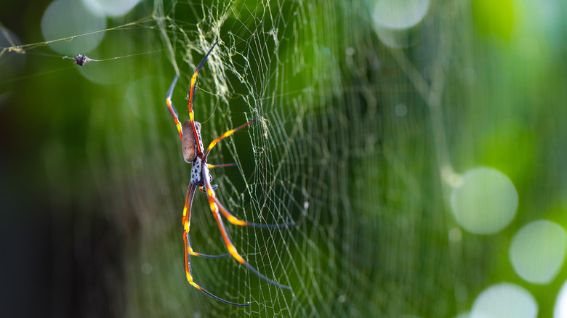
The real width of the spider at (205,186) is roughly 49 millimetres.
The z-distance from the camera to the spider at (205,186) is 192 millimetres.
